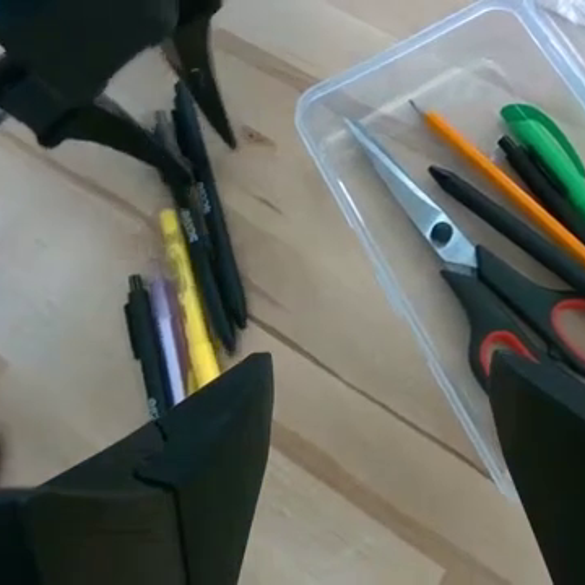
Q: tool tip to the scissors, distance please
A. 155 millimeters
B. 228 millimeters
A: A
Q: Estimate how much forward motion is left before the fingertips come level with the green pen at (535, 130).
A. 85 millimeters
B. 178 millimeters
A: B
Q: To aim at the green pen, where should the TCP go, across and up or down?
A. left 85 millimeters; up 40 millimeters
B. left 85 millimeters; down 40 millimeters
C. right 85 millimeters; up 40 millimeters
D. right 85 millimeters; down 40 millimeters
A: C
